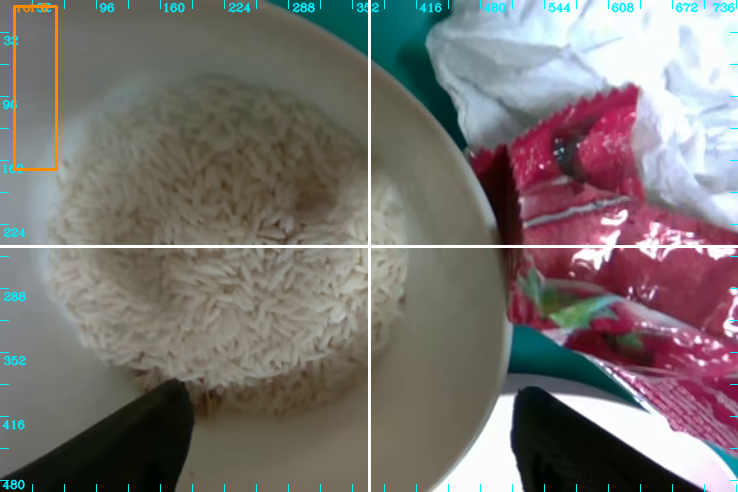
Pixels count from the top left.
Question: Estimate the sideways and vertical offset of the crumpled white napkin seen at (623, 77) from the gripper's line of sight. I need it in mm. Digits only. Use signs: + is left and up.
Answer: (-50, 65)

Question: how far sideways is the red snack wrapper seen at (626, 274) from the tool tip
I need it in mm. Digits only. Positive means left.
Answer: -48

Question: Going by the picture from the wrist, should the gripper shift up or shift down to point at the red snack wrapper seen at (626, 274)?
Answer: up

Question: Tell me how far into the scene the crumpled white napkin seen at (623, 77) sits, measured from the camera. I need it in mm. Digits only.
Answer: 80

